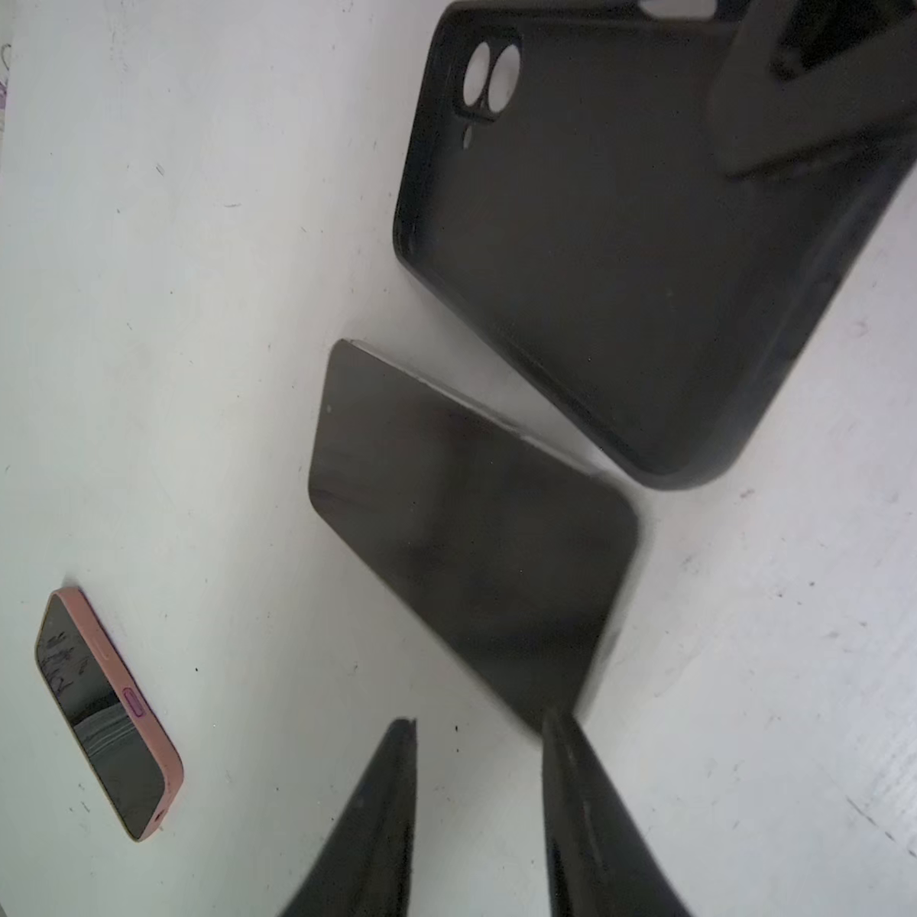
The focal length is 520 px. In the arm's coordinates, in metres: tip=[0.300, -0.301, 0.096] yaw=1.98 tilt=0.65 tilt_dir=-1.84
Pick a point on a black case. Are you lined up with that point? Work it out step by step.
Black case: at (594, 262)
Spot straight below the gripper: (608, 606)
Offset right in the picture ≈ 0.007 m (measured in the arm's xy plane; from this camera angle, the point appears left of the landing spot)
Offset up in the picture ≈ 0.089 m
Picture right, in the arm's axes = (cos(yaw), sin(yaw)) = (cos(1.98), sin(1.98)) = (-0.398, 0.917)
Picture up, in the arm's axes = (-sin(yaw), cos(yaw)) = (-0.917, -0.398)
Move = offset right × picture right + offset up × picture up = 0.007 × (-0.398, 0.917) + 0.089 × (-0.917, -0.398) = (-0.084, -0.029) m
Target = tip + move = (0.300, -0.301) + (-0.084, -0.029) = (0.216, -0.330) m
Distance to move = √((-0.084)² + (-0.029)²) = 0.089 m
Lined up (within 0.02 m)? 0.089 ≥ 0.02, so no
